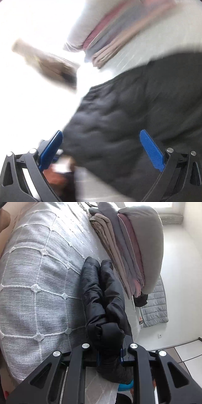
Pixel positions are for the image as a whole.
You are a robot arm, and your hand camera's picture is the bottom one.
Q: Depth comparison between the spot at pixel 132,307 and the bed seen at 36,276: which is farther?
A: spot at pixel 132,307
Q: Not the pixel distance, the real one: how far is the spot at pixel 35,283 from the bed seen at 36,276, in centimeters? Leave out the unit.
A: 1.1
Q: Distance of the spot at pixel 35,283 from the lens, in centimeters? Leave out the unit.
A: 11.0
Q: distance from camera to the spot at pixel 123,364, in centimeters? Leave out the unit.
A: 6.6
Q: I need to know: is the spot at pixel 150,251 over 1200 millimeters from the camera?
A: no
